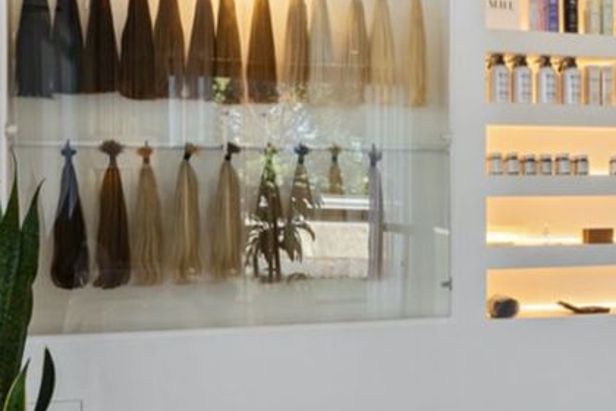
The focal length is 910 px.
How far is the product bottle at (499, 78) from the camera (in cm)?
403.1
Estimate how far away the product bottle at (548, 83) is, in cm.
411.7
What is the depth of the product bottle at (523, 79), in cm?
406.2
